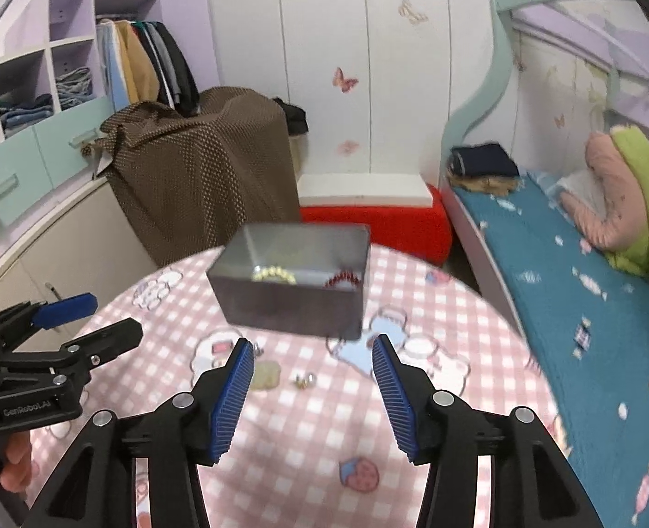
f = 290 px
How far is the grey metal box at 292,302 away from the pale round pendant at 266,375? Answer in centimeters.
Best guess: 6.8 cm.
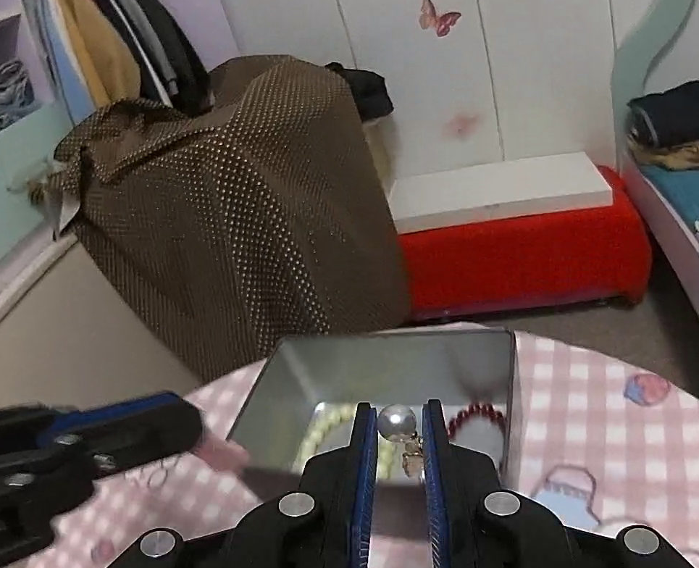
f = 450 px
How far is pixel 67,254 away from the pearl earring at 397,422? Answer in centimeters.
Best guess: 94.2 cm.
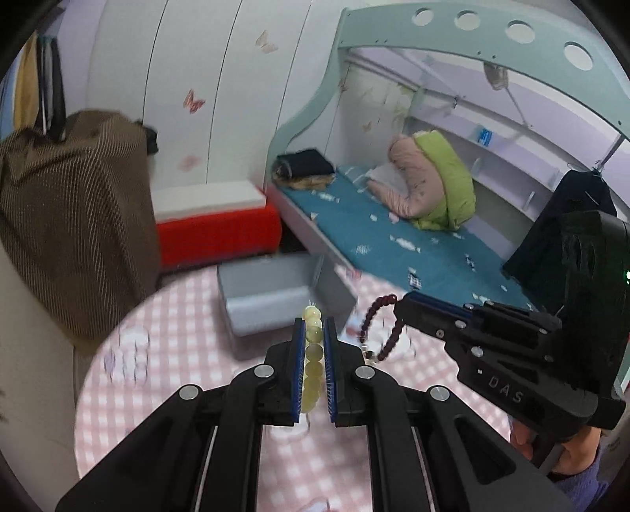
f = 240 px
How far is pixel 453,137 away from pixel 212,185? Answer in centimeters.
Best guess: 173.5 cm.
